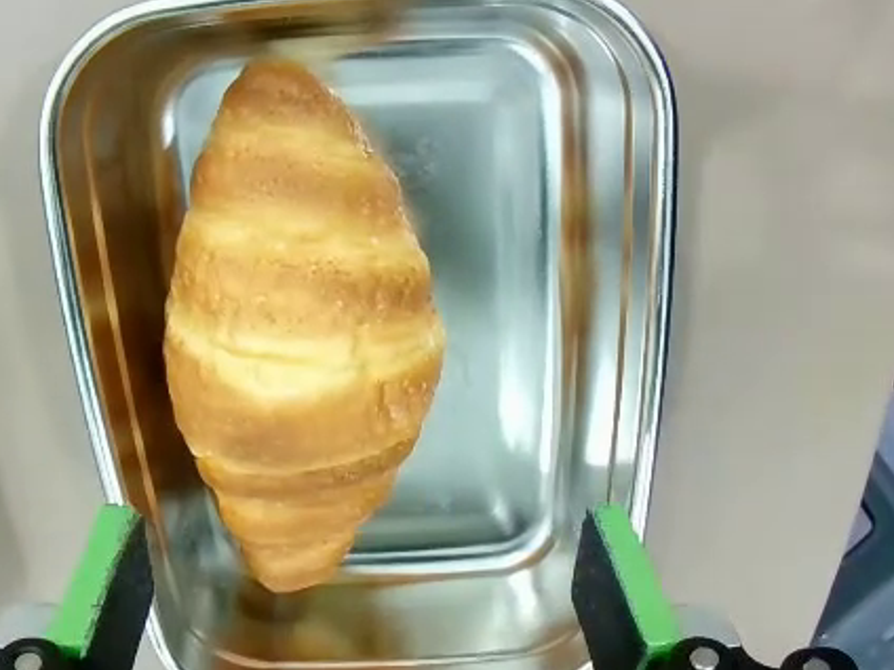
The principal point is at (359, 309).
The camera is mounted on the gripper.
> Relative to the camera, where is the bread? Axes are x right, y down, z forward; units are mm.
(-12, 4, 162)
